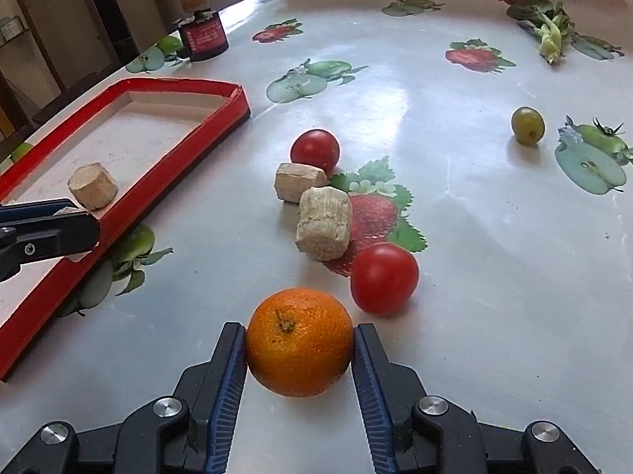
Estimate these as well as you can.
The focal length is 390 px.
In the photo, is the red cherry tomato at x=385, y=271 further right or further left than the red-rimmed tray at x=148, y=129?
right
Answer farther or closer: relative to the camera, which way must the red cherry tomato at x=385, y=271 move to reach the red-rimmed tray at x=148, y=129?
farther
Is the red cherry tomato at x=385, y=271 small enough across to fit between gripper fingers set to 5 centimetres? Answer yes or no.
yes
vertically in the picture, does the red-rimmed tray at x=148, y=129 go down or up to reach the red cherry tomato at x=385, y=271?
down
